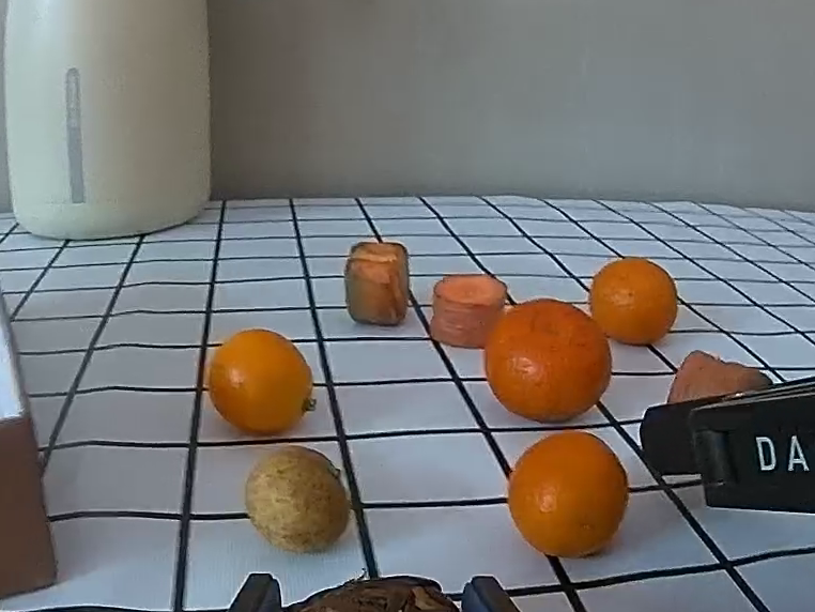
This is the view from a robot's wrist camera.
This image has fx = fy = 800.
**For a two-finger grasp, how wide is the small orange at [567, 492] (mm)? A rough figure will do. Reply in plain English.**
The estimated width of the small orange at [567, 492] is 31 mm.

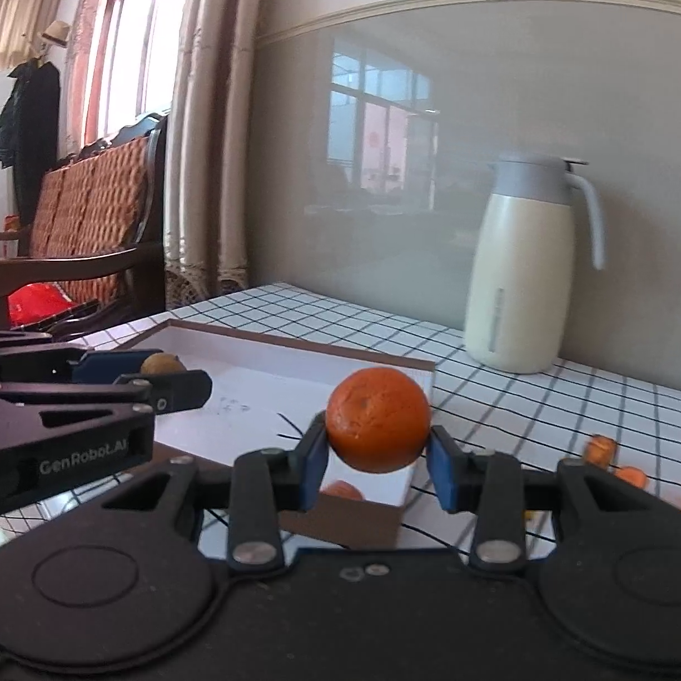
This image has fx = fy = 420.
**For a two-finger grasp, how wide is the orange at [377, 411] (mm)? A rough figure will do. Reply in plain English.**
The estimated width of the orange at [377, 411] is 36 mm.

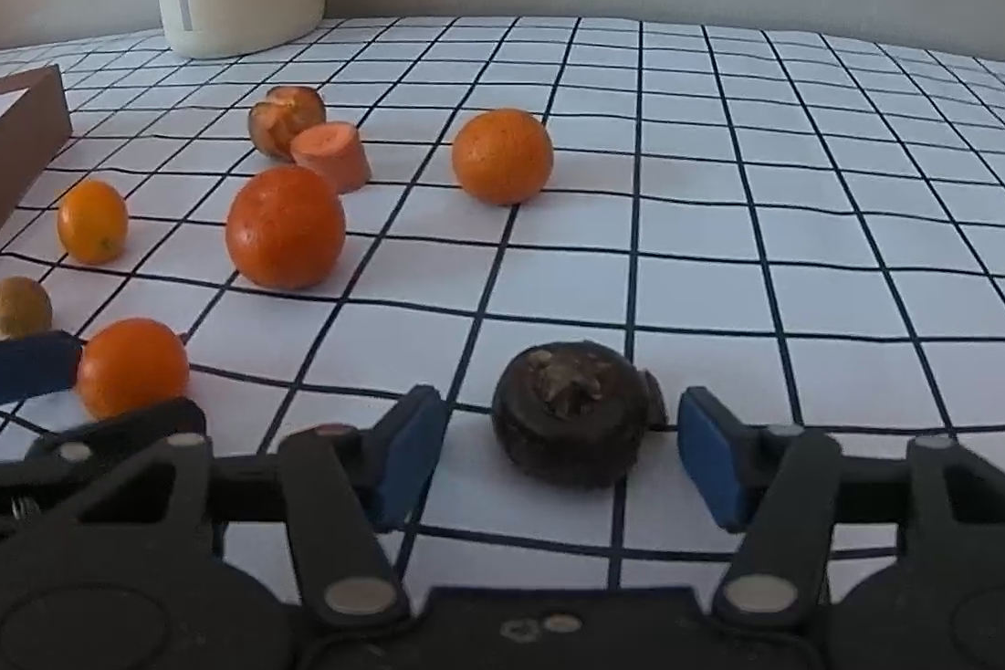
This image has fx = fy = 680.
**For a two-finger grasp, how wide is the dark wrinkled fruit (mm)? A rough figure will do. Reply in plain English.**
The estimated width of the dark wrinkled fruit is 34 mm.

